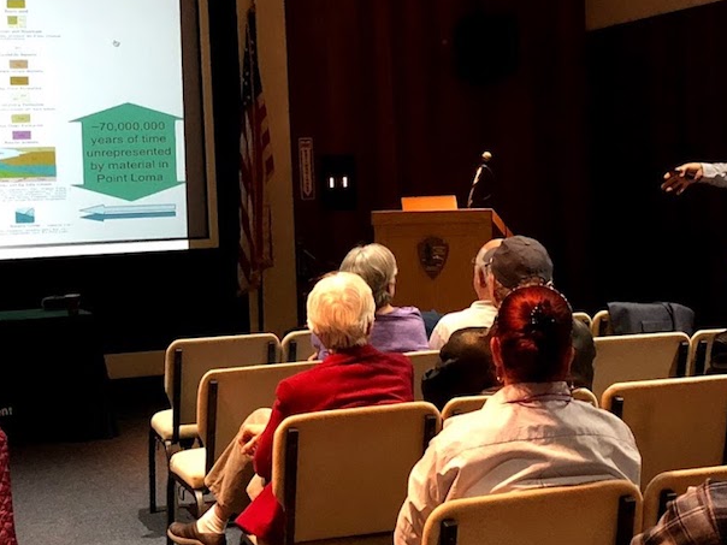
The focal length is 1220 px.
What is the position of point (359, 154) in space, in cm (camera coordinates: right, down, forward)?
(-3, -84, 866)

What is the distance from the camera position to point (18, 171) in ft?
24.8

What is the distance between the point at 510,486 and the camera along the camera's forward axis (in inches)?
95.7

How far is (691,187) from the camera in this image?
315 inches

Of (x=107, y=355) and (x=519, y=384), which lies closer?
(x=519, y=384)

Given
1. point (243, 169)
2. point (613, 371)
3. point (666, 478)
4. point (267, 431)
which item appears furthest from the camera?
point (243, 169)

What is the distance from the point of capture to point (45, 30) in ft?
24.8

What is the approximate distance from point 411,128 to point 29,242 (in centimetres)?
281

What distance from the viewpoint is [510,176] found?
9019 millimetres

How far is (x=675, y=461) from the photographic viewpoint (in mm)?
3493

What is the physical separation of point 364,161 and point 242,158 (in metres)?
1.05

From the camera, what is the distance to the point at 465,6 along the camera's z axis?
8843mm

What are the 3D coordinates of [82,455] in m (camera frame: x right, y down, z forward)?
(-1.45, 0.95, 6.34)

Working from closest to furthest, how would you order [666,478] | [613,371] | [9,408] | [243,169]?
[666,478] < [613,371] < [9,408] < [243,169]

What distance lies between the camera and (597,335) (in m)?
5.51

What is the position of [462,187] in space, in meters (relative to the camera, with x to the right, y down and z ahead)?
(0.72, -0.62, 8.89)

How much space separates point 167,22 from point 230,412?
4585 millimetres

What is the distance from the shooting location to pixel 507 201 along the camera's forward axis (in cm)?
903

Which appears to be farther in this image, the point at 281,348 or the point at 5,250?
the point at 5,250

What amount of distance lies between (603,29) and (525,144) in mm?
1027

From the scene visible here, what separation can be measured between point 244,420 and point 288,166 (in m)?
4.66

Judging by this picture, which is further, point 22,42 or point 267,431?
point 22,42

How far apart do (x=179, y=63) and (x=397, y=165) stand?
175cm
